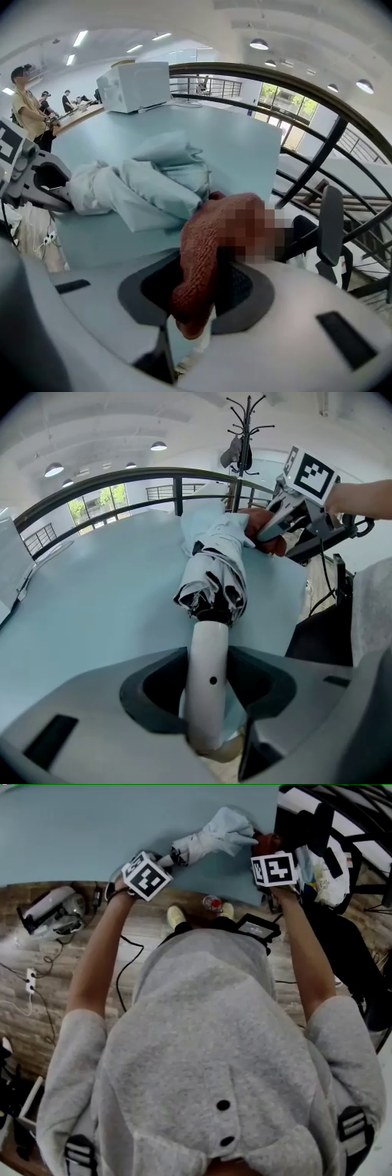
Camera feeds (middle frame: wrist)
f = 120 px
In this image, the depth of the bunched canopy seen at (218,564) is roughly 10.6 cm.
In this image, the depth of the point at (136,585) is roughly 17.4 cm.
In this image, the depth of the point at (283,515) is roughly 14.7 cm.
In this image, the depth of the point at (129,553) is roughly 24.4 cm.
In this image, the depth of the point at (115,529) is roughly 38.4 cm.
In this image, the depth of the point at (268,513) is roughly 18.6 cm.
